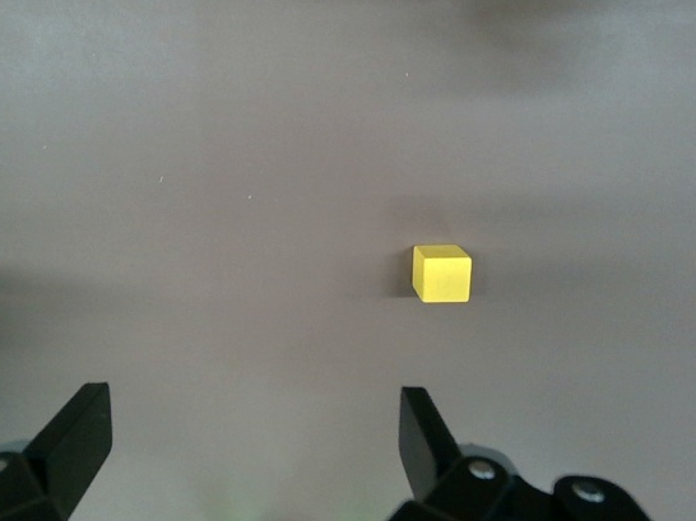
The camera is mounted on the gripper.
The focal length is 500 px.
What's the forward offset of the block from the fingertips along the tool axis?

34.6 cm.

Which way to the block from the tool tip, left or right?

Right.

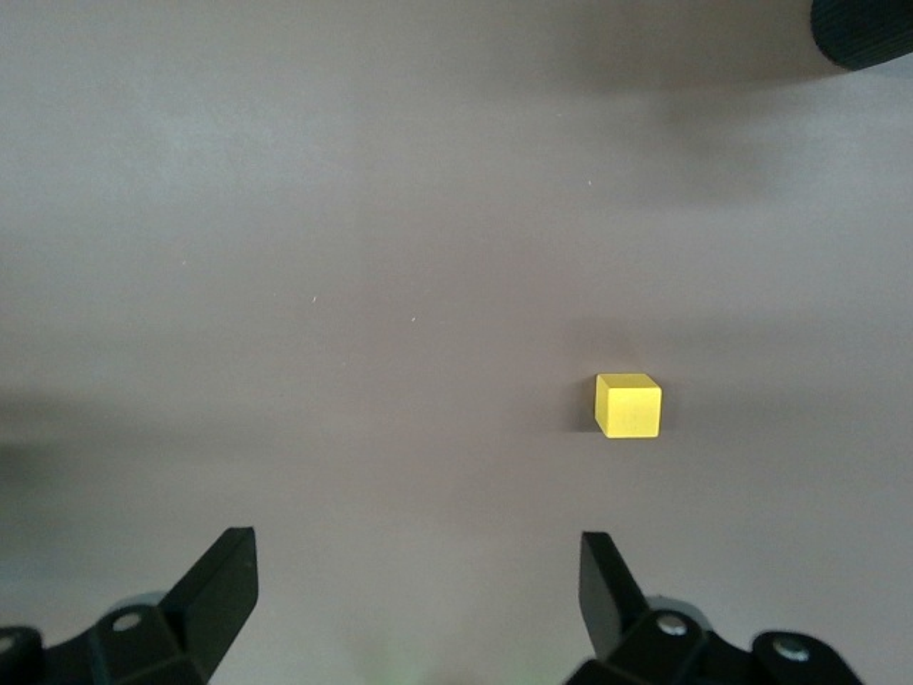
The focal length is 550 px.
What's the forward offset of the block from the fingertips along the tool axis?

34.5 cm.

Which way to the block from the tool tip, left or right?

Right.

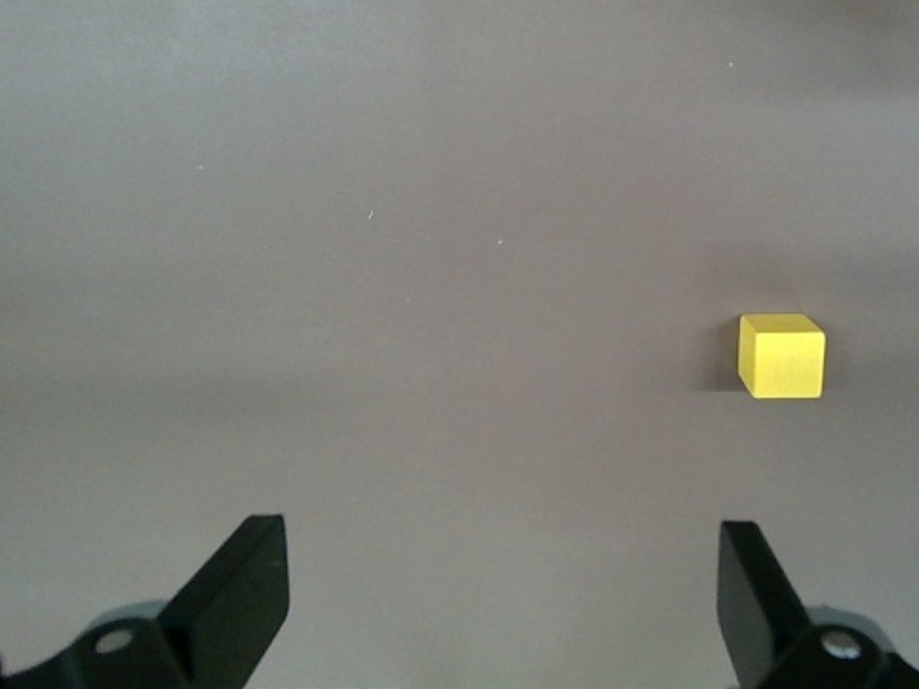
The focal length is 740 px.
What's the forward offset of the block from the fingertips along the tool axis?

35.4 cm.

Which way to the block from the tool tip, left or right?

Right.

